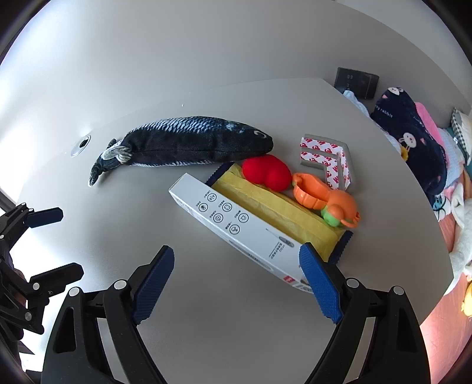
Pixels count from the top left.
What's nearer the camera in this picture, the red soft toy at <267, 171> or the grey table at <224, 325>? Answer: The grey table is in front.
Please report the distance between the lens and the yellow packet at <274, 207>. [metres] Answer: 0.155 metres, roughly.
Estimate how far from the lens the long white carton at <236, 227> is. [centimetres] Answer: 14.1 centimetres.
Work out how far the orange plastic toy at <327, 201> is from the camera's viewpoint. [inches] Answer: 5.7 inches.
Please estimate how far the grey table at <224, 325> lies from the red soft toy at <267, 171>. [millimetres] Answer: Somewhere around 142 millimetres.
